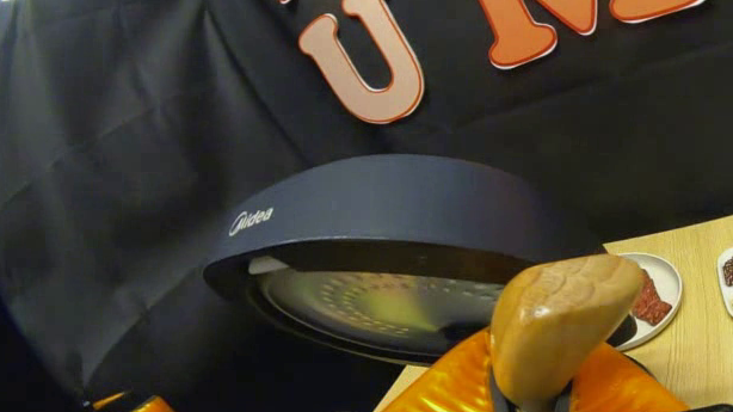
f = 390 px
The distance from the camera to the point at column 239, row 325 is 892 mm.
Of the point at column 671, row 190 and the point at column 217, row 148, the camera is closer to the point at column 671, row 190.
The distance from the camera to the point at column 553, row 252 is 104 mm.
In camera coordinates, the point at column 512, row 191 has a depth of 117 mm.
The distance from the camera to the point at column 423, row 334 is 260 mm.
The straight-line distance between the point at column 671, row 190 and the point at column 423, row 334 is 502 mm.
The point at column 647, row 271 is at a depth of 436 mm.
